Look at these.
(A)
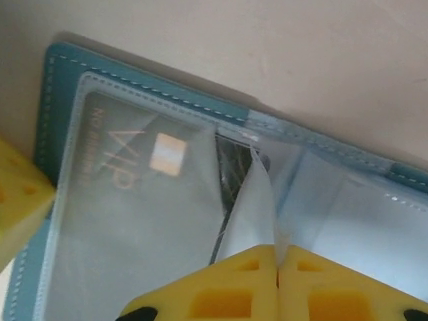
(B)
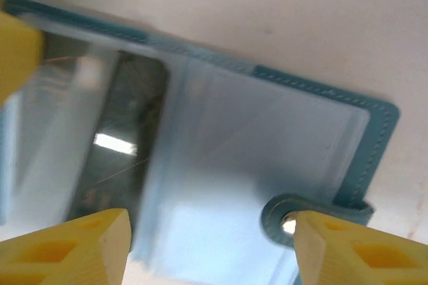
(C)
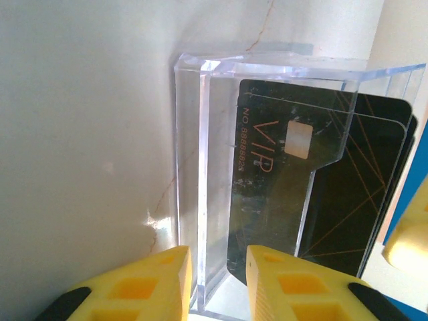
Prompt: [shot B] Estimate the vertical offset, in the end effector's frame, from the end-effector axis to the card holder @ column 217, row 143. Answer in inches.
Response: up 0.4 inches

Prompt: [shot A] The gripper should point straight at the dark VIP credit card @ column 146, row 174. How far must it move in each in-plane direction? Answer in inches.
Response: left 1.6 inches, up 0.2 inches

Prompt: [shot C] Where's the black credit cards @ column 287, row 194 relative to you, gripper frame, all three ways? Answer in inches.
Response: right 0.9 inches, up 1.0 inches, forward 0.1 inches

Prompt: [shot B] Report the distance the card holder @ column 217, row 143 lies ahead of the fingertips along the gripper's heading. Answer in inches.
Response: about 1.3 inches

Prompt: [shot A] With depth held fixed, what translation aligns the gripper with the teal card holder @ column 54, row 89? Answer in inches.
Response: left 2.6 inches, up 1.2 inches

